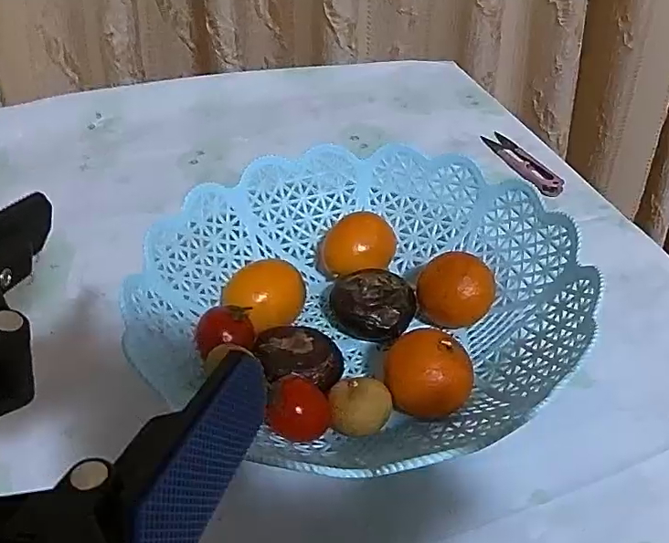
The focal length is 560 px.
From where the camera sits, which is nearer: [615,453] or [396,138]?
[615,453]

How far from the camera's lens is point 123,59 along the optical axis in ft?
2.126

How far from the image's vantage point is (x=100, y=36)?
642mm

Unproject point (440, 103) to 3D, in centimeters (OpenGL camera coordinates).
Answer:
(9.6, 15.6, -50.1)

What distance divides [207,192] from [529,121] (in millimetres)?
730

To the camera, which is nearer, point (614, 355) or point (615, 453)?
point (615, 453)

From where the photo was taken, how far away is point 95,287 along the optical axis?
1.071ft

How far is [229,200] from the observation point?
31.0 centimetres

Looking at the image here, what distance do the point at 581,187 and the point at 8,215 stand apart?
0.369 metres

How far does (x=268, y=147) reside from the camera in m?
0.449

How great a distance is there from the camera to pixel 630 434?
0.219 metres

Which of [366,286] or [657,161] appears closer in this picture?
[366,286]

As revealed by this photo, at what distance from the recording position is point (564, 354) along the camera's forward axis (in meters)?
0.214

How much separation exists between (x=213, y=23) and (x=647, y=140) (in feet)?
2.454

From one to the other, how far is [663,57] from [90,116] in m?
0.852

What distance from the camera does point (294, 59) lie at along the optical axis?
78.8 centimetres

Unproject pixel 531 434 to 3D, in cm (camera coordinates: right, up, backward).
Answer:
(8.2, -7.4, -22.9)

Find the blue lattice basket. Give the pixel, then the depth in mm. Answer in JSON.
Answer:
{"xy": [536, 240], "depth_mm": 273}
